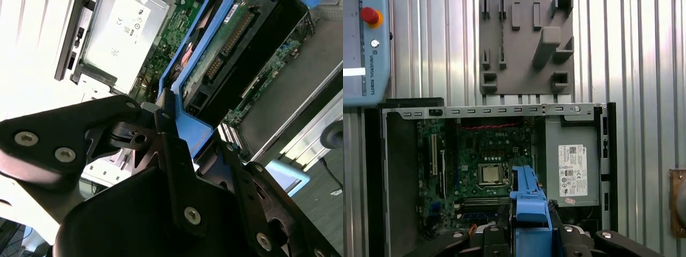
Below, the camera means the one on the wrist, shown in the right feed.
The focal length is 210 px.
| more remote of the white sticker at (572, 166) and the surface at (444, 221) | the surface at (444, 221) |
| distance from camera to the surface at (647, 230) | 479 mm |
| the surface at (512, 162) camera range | 456 mm |
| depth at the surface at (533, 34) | 464 mm |
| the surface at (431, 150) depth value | 449 mm |
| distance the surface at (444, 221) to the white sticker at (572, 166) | 306 mm |
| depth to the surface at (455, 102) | 465 mm |
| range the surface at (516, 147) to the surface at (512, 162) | 36 mm |
